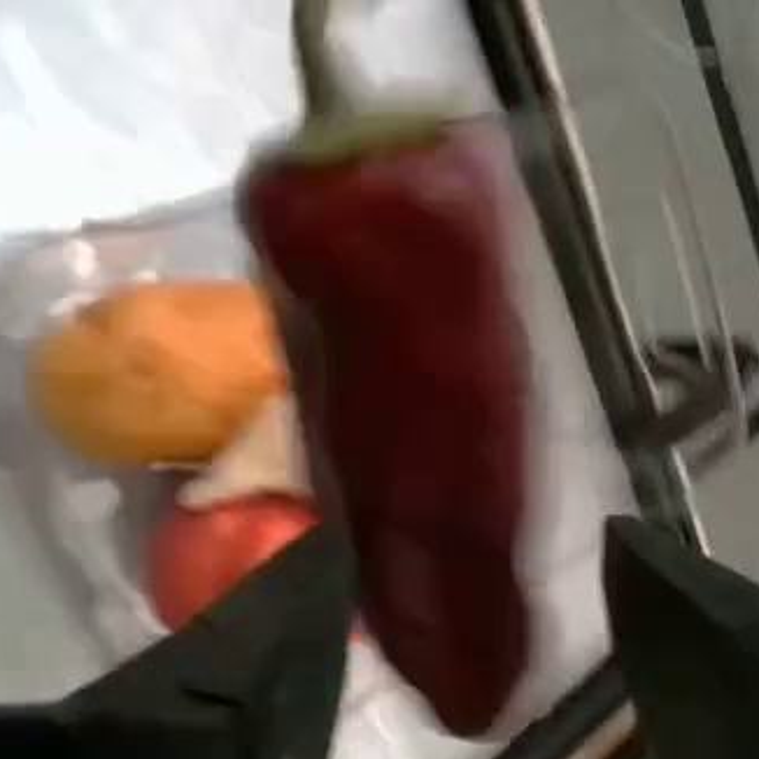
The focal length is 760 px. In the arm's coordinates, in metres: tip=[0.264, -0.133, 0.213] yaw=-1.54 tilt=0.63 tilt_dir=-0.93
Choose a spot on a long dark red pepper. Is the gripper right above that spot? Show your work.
Long dark red pepper: pixel (403, 399)
Where the gripper would land: (476, 554)
Error right in the image ≈ -0.013 m
Error up in the image ≈ 0.021 m
Image right, in the arm's axes = (cos(yaw), sin(yaw)) = (cos(-1.54), sin(-1.54)) = (0.031, -1.000)
Image up, in the arm's axes = (-sin(yaw), cos(yaw)) = (1.000, 0.031)
Move = error right × image right + error up × image up = -0.013 × (0.031, -1.000) + 0.021 × (1.000, 0.031) = (0.021, 0.014) m
New position = tip + move = (0.264, -0.133) + (0.021, 0.014) = (0.285, -0.119) m
Distance to move = √(0.021² + 0.014²) = 0.025 m
Lined up (within 0.02 m)? 0.025 ≥ 0.02, so no
